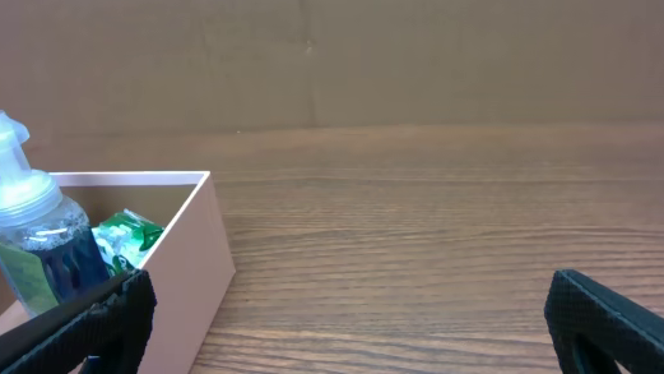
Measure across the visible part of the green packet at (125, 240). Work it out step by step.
Real span ≈ 4.2 cm
Opposite edges: (101, 253), (157, 225)
Span in the image = √((157 − 101)² + (253 − 225)²) = 63 px
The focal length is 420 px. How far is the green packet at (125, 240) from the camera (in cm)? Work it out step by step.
Depth = focal length × real span / span in the image = 420 × 4.2 / 63 = 28.0 cm
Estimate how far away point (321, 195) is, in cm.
46.9
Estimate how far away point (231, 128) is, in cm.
65.1
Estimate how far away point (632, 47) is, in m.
0.542
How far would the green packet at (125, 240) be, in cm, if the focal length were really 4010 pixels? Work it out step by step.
Depth = focal length × real span / span in the image = 4010 × 4.2 / 63 = 267.3 cm
